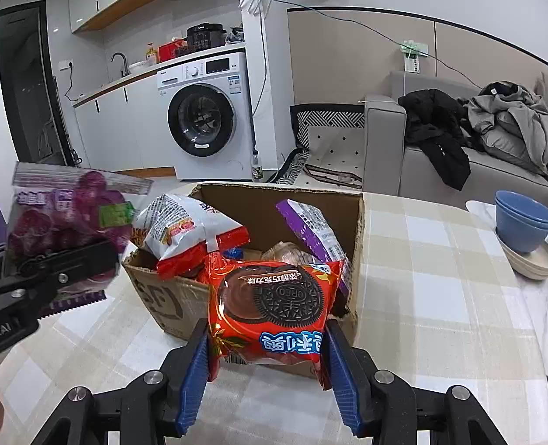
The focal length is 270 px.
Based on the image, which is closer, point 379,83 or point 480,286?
point 480,286

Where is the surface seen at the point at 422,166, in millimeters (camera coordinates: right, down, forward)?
(828, -342, 1325)

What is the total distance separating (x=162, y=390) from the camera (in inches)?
2.46

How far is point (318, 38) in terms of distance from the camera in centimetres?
202.8

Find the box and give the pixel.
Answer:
[356, 238]

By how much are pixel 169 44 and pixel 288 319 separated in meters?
2.73

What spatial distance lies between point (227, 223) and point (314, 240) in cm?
8.4

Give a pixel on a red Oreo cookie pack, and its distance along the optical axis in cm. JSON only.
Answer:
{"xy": [277, 308], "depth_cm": 10.5}

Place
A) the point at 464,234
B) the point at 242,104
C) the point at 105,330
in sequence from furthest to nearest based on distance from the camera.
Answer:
the point at 242,104, the point at 464,234, the point at 105,330

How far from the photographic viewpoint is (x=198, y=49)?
1921 millimetres

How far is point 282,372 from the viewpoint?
24.3 centimetres

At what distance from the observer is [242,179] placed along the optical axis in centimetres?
198.8

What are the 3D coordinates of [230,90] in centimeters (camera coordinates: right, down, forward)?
(-28.2, -90.2, 163.7)

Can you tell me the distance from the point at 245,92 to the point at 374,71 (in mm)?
1274

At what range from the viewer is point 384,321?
0.943 ft

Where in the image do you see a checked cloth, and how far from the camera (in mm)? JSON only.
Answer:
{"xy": [430, 264], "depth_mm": 365}

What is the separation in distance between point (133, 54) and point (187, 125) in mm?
1631

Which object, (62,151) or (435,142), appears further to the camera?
(62,151)

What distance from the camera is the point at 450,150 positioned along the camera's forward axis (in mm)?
1223

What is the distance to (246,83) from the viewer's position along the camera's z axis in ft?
5.34
